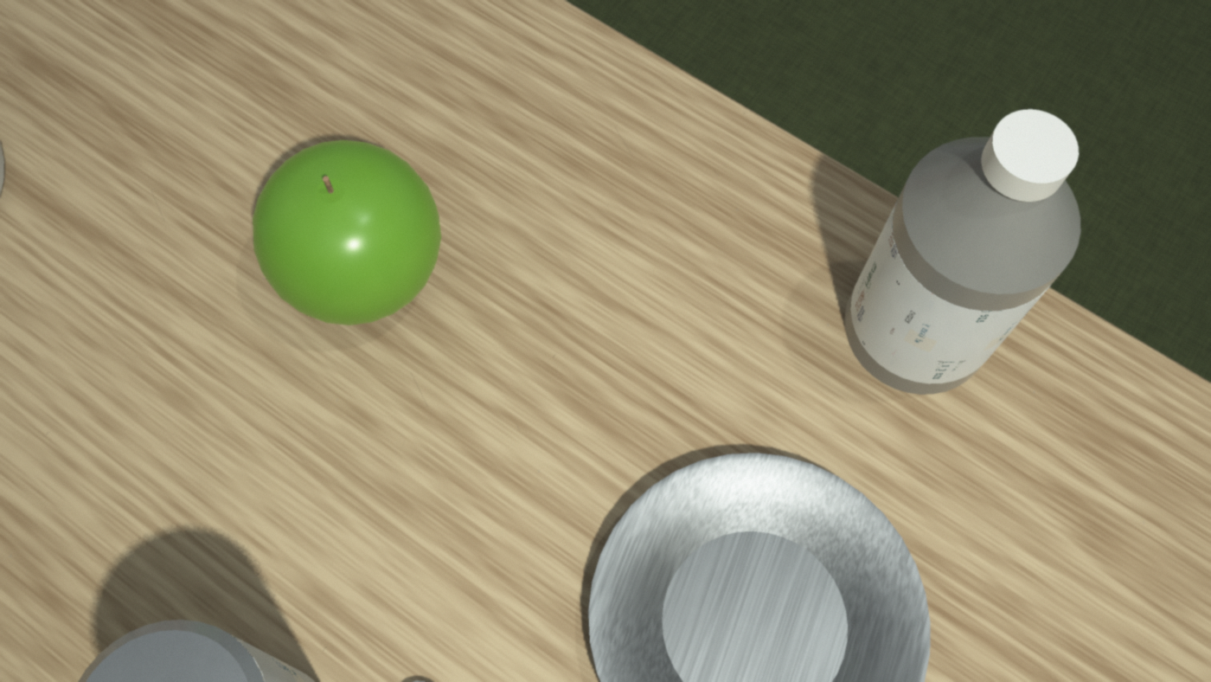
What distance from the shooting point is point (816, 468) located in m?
0.516

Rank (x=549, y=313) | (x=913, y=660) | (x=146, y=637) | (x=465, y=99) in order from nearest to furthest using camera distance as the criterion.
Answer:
(x=146, y=637), (x=913, y=660), (x=549, y=313), (x=465, y=99)

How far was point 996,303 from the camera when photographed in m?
0.453

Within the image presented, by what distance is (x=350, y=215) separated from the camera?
497 millimetres

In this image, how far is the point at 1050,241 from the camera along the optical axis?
43.8 cm

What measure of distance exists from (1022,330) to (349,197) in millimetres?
320

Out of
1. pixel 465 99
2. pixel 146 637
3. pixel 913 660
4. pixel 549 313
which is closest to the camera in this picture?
pixel 146 637

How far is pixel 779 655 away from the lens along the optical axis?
0.500 meters

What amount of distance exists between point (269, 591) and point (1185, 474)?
1.360ft

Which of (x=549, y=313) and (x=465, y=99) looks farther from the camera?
(x=465, y=99)

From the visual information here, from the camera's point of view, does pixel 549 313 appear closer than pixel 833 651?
No

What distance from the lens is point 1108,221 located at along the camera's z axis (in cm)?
164.2

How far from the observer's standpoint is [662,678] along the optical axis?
0.492 meters

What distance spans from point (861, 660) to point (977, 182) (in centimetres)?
20.6

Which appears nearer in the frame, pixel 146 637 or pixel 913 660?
pixel 146 637

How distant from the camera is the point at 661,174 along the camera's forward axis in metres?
0.593

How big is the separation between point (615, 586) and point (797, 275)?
17.8 cm

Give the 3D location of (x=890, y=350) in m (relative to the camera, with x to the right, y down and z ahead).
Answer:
(0.126, 0.004, 0.521)

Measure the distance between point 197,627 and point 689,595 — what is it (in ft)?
0.690

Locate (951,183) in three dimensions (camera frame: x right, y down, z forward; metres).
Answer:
(0.130, -0.059, 0.440)

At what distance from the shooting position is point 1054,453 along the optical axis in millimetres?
540

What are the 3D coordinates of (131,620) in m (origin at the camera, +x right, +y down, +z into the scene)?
(-0.204, 0.120, 0.506)

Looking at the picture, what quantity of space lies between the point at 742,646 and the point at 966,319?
0.166 m
